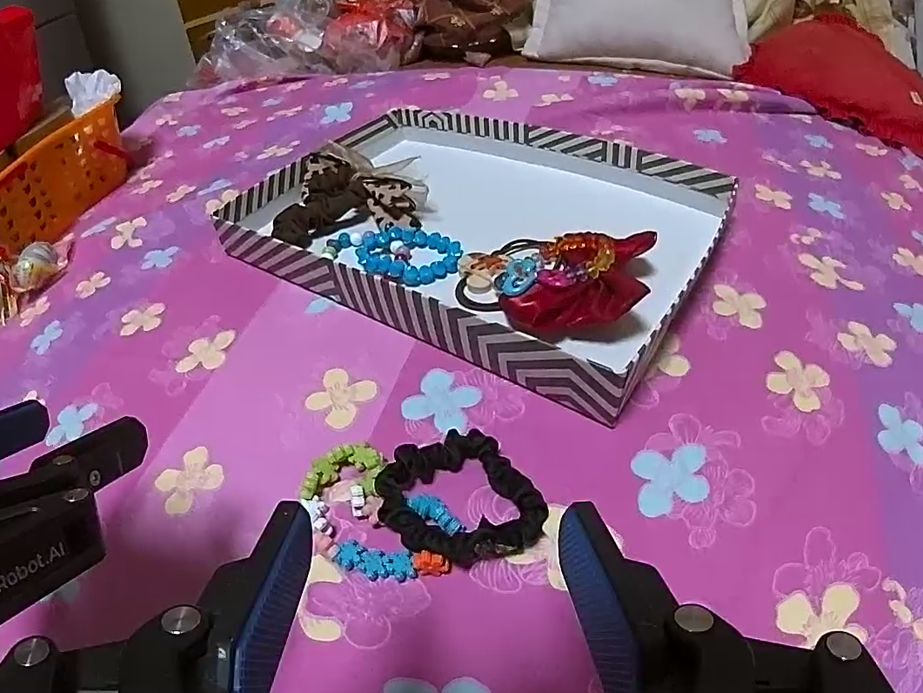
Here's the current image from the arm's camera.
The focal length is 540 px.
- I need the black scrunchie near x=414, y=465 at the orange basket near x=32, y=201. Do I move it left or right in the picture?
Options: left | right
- left
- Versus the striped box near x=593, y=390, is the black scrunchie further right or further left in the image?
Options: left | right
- left
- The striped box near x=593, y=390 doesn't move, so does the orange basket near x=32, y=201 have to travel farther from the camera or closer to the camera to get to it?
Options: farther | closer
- closer
